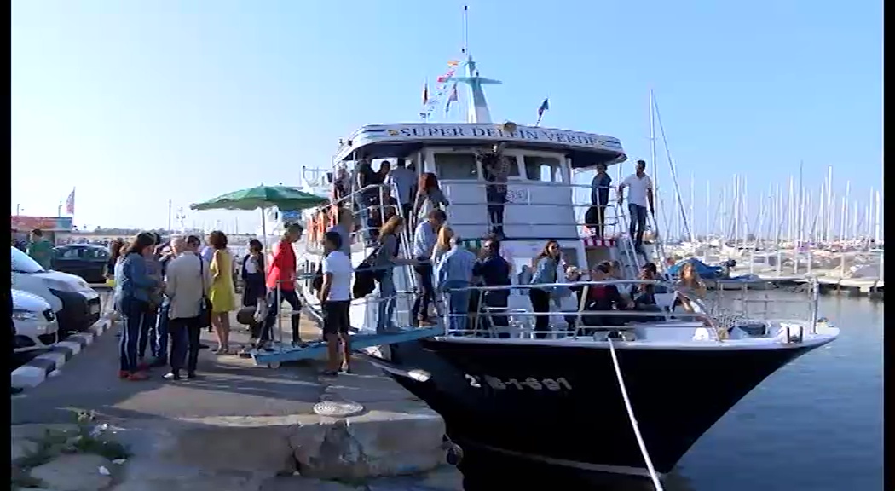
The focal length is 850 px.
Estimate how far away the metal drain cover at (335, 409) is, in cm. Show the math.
Edges: (312, 408), (364, 410)
Actual size ≈ 41.6 cm
Apparent size = √((364 - 312)² + (410 - 408)²) = 52 px
Distance = focal length × actual size / apparent size = 850 × 41.6 / 52 = 680.0 cm
